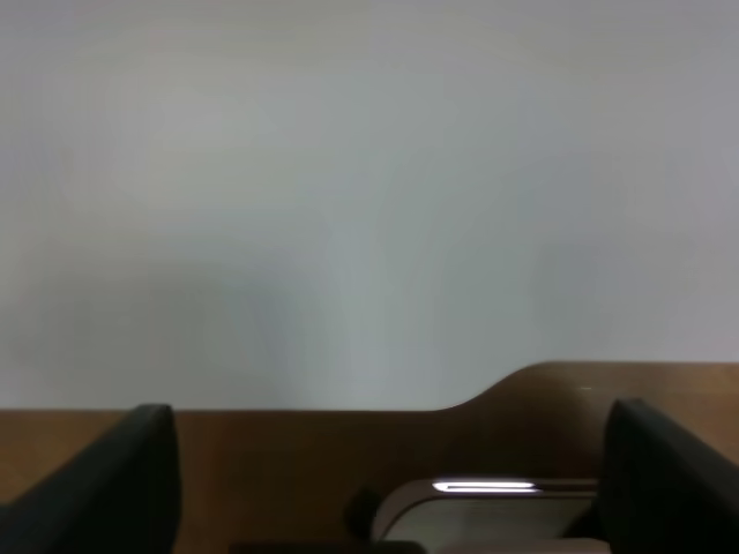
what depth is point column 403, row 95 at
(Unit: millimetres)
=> Somewhere near 365 millimetres.
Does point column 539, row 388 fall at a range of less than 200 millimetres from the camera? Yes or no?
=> No.
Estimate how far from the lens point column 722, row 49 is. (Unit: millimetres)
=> The camera is 377 millimetres from point column 722, row 49.
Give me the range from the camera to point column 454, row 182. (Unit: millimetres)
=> The depth is 359 millimetres.
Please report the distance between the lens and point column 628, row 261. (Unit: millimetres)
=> Point column 628, row 261 sits about 358 millimetres away.
